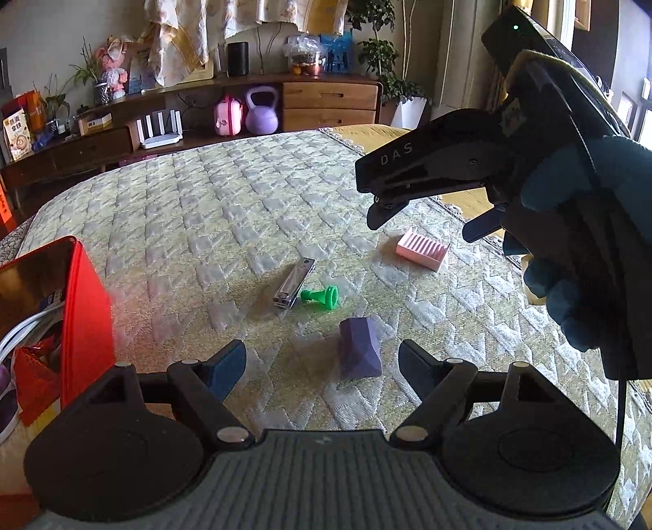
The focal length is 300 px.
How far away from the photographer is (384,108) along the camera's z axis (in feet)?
4.797

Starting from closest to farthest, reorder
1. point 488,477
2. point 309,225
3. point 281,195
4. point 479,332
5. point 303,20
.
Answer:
point 488,477, point 479,332, point 309,225, point 281,195, point 303,20

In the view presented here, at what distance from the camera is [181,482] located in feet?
0.132

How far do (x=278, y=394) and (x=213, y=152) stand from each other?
404 mm

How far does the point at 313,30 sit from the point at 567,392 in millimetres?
1819

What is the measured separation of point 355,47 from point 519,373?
1.917m

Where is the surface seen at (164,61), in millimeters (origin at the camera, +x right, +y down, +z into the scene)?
(-868, -1152, 1204)

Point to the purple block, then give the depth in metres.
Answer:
[360,353], 0.167 metres

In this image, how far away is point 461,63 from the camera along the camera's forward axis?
1.259 m

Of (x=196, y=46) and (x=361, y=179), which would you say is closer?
(x=361, y=179)

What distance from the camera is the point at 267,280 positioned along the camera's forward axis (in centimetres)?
23.0

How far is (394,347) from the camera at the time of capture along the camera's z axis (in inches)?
7.44

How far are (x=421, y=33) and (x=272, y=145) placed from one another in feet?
5.116

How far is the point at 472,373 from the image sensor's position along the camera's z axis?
0.287 ft

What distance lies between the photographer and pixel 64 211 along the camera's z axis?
0.292m

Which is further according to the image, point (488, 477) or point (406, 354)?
point (406, 354)

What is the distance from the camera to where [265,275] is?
0.235m

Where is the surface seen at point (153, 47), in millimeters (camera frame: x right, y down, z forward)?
(-921, -1220, 1129)
